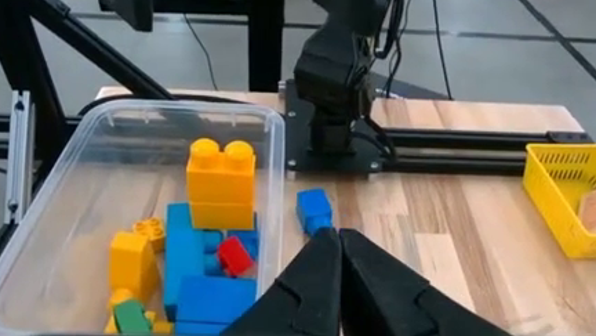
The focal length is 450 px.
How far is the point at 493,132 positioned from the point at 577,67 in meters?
2.59

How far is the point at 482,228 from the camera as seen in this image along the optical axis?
21.23 inches

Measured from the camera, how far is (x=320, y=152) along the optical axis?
0.59 meters

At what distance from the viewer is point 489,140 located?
0.65 meters

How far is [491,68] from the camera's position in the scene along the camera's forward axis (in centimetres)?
268.3

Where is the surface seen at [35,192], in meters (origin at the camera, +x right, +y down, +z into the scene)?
(-0.318, 0.030, 0.537)

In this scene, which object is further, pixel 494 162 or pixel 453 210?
pixel 494 162

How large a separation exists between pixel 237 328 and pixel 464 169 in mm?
597

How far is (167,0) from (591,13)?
3.62 meters

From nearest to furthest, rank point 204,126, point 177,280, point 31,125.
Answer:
point 177,280
point 204,126
point 31,125

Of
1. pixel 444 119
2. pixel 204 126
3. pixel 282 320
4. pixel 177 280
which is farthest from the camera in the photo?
pixel 444 119

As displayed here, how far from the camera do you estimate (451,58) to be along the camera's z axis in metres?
2.75

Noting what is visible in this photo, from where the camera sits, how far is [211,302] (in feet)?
1.24

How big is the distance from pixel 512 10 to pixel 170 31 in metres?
2.51

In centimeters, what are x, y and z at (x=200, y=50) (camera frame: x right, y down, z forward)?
(-53.7, -64.7, 247.1)

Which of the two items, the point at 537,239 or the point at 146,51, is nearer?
the point at 537,239

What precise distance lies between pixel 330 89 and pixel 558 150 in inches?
12.42

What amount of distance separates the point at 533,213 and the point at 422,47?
97.10 inches

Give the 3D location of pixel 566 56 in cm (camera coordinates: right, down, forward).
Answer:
(171.3, -71.4, 284.8)

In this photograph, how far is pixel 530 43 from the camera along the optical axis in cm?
296.2

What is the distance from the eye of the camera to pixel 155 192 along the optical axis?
55.5 centimetres

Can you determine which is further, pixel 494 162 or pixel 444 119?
pixel 444 119

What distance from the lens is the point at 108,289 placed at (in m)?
0.45
